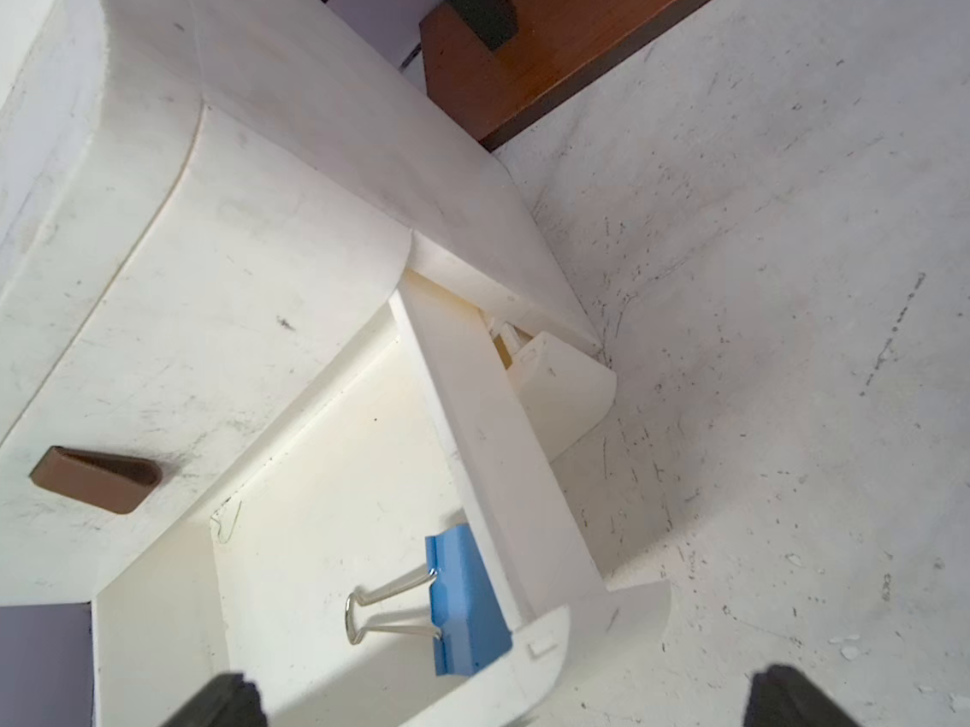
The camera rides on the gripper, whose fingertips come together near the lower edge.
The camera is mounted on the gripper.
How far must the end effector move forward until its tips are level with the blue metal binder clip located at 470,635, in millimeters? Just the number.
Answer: 88
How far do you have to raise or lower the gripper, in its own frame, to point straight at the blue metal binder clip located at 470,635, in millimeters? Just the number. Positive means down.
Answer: 90
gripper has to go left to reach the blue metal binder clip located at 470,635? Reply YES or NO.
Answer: YES.
